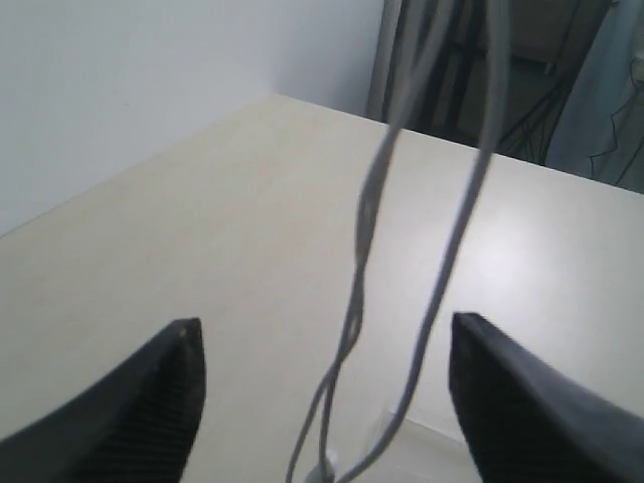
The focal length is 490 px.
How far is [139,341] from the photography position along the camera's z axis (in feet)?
1.274

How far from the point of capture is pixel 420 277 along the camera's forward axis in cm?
48.8

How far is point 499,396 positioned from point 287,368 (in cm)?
30.6

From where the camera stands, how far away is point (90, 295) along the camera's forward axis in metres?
0.424

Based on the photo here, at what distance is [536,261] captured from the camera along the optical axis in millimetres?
530

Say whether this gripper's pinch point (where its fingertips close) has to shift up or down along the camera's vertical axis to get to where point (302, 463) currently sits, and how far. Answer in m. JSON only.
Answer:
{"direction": "down", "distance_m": 0.125}

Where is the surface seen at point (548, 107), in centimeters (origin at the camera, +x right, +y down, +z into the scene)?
(95.3, -46.7, 208.1)

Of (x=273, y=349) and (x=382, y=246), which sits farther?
(x=382, y=246)

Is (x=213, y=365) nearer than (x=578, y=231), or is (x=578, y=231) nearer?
(x=213, y=365)

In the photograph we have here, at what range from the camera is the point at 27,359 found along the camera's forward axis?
1.198ft

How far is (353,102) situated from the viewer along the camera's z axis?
126.9cm

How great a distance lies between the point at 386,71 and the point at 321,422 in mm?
1147

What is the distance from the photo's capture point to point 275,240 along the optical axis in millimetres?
512

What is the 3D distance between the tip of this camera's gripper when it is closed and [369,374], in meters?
0.280

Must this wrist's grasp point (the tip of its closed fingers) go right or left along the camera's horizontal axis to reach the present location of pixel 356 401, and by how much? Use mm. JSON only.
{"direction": "right", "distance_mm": 25}

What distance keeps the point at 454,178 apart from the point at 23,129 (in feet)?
1.643

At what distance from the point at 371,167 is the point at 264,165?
0.142 meters

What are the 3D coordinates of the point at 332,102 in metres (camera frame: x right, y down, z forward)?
(0.028, -0.268, 1.133)

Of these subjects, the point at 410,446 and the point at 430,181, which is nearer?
the point at 410,446

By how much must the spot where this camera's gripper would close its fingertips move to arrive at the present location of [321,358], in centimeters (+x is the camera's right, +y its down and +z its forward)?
(-0.1, 7.8, 27.2)

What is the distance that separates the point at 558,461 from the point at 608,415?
0.011 meters

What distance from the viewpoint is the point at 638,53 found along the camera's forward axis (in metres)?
1.374

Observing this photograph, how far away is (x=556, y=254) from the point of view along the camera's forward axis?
0.544m

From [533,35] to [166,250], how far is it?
353.1 centimetres

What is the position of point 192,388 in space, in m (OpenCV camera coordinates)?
(-0.028, 0.037, 0.109)

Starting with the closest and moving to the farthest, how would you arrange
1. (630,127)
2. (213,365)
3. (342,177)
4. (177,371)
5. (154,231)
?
(177,371) → (213,365) → (154,231) → (342,177) → (630,127)

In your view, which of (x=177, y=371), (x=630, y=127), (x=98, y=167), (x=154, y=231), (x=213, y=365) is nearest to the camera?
(x=177, y=371)
